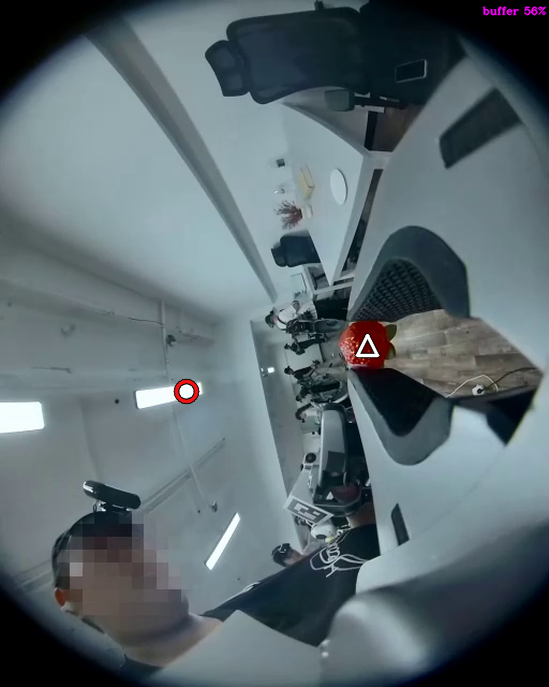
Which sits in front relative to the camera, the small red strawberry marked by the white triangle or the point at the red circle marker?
the small red strawberry marked by the white triangle
